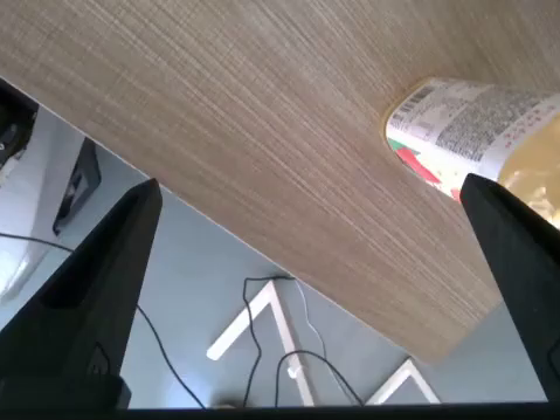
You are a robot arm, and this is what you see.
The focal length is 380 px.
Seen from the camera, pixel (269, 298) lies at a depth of 1083 millimeters.
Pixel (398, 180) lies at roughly 292 millimeters from the camera.
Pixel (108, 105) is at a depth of 225 millimeters.
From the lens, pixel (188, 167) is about 251 millimeters away.
